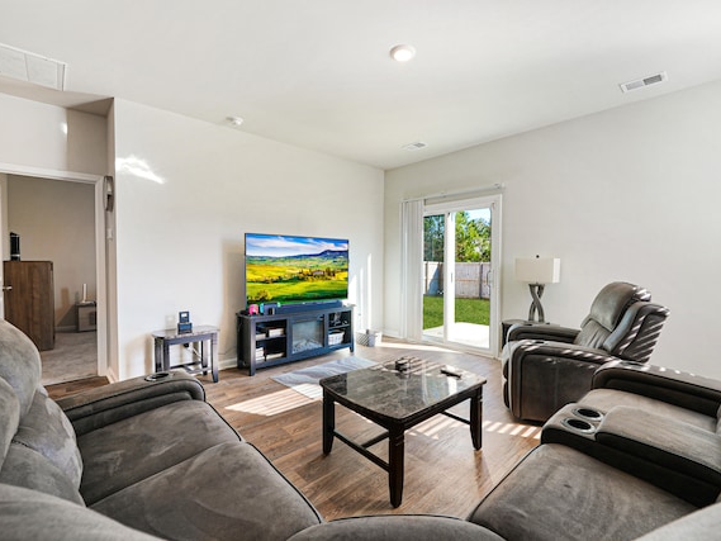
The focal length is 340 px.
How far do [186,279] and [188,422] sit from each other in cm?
249

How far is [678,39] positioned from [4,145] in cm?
543

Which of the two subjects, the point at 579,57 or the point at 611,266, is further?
the point at 611,266

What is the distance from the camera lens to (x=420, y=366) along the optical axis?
2.45 meters

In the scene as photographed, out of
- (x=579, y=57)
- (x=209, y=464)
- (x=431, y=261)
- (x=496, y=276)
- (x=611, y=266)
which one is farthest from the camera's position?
(x=431, y=261)

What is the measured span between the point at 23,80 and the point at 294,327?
10.5ft

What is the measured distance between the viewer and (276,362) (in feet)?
12.5

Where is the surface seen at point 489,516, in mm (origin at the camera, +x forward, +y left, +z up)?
(944, -372, -704)

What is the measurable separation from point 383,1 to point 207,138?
2561mm

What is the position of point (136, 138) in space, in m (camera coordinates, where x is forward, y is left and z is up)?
(3.34, 2.14, 1.26)

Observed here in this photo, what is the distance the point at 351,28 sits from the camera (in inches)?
85.2

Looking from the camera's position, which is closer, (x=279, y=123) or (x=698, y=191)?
(x=698, y=191)

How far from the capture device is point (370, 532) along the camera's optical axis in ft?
2.60

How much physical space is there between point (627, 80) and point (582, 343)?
2.22 meters

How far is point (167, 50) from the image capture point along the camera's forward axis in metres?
2.46

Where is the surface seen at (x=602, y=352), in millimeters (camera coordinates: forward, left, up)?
(2215, -1661, -564)

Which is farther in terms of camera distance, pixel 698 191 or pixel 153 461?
pixel 698 191

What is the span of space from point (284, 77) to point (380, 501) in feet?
9.98

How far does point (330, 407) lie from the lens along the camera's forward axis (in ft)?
6.75

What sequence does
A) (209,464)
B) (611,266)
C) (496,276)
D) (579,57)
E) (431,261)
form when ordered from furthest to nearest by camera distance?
(431,261) > (496,276) > (611,266) > (579,57) > (209,464)

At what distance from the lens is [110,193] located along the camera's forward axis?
333cm

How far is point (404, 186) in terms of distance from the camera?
17.1 ft

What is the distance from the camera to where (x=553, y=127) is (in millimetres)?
3605
